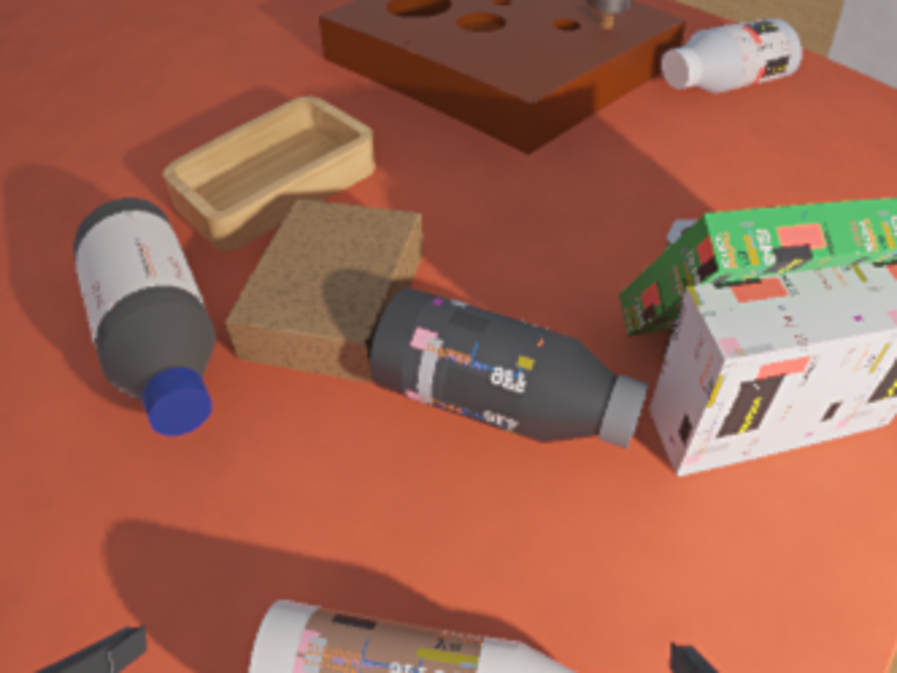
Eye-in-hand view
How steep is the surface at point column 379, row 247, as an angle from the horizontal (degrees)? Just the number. 0
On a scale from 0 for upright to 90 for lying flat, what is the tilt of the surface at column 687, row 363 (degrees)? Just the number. 0
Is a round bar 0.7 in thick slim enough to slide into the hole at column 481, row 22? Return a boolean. True
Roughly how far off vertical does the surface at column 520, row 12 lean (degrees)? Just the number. 88
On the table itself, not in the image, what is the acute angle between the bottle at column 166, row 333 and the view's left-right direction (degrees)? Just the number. 61
